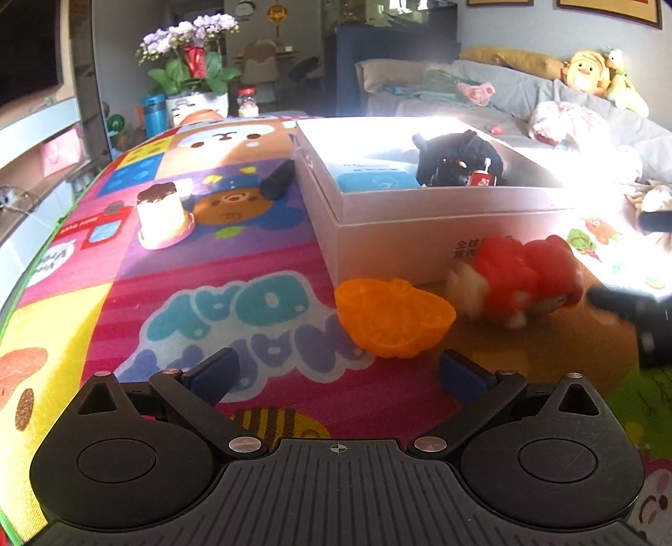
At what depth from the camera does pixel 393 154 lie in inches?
12.89

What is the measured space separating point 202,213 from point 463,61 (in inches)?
83.32

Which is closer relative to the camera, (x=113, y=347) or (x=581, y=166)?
(x=113, y=347)

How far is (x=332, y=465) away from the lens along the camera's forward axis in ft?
0.179

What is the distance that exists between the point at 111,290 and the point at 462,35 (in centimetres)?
262.3

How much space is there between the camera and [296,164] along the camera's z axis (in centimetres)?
31.6

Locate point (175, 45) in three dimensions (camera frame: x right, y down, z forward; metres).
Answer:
(-0.581, -0.835, 0.788)

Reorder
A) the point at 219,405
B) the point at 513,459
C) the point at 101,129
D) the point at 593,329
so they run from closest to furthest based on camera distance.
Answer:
the point at 513,459 → the point at 219,405 → the point at 593,329 → the point at 101,129

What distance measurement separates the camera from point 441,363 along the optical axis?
5.19 inches

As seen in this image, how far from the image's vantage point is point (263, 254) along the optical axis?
228 mm

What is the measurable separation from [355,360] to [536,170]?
22.0 centimetres

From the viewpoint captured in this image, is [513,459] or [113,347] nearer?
[513,459]

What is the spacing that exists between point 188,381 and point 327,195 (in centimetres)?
12.7

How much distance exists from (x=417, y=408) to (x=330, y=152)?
26.8cm

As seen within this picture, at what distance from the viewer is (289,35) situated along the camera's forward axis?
409.6cm

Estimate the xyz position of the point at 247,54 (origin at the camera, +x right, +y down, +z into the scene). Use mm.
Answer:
(-1043, -2571, 2867)

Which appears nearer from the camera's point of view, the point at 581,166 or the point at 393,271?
the point at 393,271

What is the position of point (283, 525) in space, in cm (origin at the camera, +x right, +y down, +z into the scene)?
(-0.9, 4.1, 3.9)

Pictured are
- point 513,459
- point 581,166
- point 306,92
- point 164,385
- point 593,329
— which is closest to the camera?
point 513,459

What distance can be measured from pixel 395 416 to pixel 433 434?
0.236ft

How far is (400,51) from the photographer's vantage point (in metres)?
1.746

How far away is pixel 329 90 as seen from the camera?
81.47 inches

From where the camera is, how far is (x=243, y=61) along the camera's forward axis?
9.645ft
